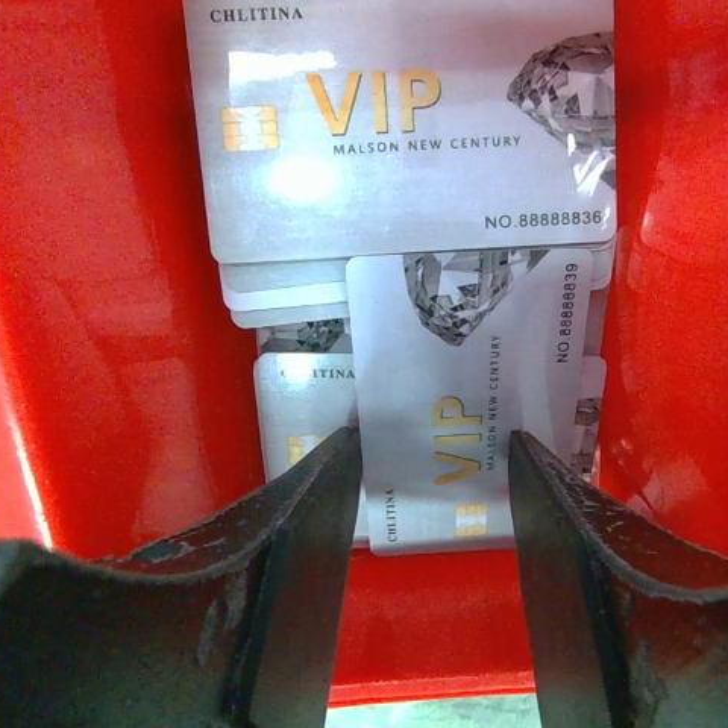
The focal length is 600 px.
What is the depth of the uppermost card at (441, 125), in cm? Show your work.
True span ≈ 8.4 cm
Endpoints: (199, 132), (613, 121)
Apparent span = √((613 - 199)² + (132 - 121)²) = 414 px
Depth = focal length × true span / apparent span = 600 × 8.4 / 414 = 12.2 cm
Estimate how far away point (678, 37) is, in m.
0.10
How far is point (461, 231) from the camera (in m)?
0.13
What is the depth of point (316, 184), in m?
0.12
